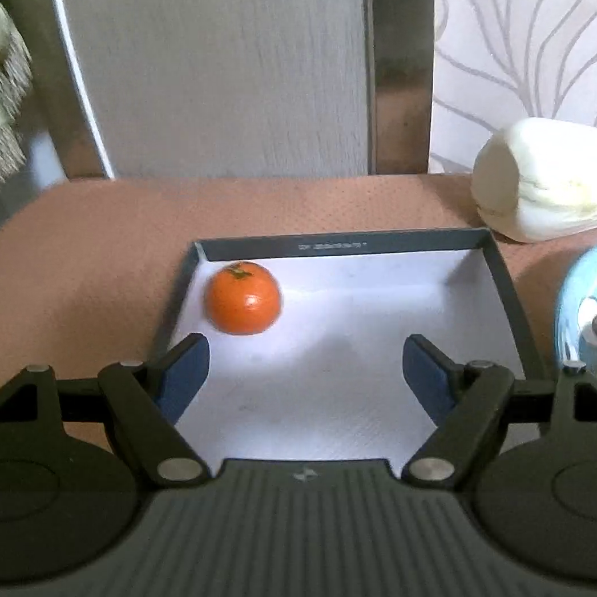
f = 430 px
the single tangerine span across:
4.1 cm
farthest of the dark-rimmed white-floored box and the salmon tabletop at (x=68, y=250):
The salmon tabletop
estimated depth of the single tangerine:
21.1 cm
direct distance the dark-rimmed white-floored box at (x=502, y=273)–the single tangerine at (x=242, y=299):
13.7 cm
